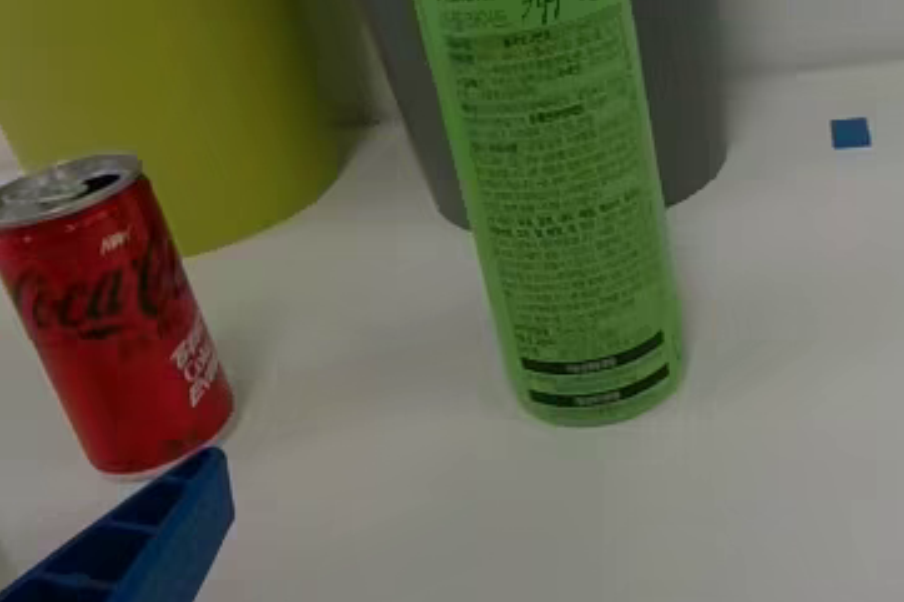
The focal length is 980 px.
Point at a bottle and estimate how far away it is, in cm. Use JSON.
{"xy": [523, 6], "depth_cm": 26.5}
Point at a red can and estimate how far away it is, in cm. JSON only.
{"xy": [96, 271], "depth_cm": 30.8}
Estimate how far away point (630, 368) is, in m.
0.318
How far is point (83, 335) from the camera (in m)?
0.313
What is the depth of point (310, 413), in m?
0.361
